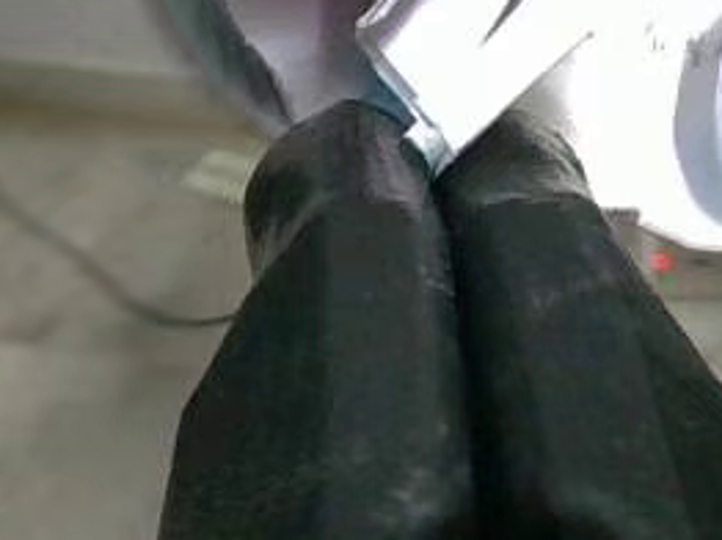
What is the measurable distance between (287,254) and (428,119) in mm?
25

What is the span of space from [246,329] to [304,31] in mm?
39

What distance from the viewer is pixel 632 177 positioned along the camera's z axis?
0.111 m

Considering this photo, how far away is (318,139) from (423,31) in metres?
0.013

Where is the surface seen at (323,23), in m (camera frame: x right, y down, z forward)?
(-0.003, -0.022, 0.099)

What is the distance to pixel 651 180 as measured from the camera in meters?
0.113

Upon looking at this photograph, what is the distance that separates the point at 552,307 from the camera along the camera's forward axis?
0.068 metres

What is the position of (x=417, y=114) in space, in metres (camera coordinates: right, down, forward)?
(0.005, -0.013, 0.092)

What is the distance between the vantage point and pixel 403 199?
79 mm

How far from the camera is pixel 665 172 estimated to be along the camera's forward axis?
11.3 cm

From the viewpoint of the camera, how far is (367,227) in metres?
0.073

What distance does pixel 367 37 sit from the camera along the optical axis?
0.304ft

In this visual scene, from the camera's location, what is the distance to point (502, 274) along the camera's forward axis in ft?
0.239

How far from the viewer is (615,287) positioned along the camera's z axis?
70 mm

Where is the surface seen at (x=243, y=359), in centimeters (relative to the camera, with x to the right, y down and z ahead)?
(-0.7, 0.5, 6.6)
